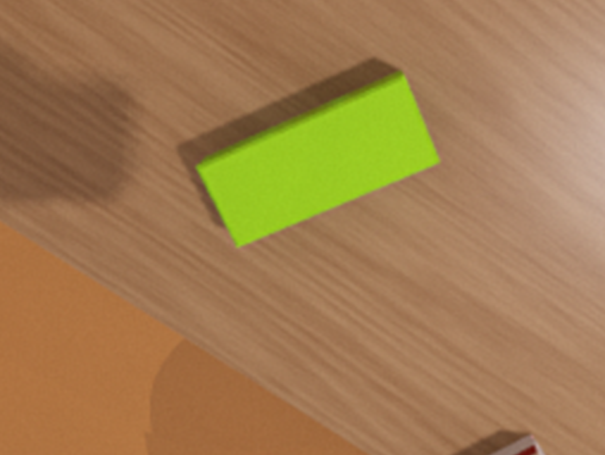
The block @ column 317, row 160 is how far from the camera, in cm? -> 20.1
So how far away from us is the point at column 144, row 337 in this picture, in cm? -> 23.8
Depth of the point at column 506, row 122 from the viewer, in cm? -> 20.8
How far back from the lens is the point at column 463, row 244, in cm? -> 21.9
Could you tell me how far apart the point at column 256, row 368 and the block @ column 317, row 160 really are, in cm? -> 7.0
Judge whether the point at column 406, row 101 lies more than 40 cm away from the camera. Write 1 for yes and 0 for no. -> 0
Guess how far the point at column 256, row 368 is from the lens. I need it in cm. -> 23.5
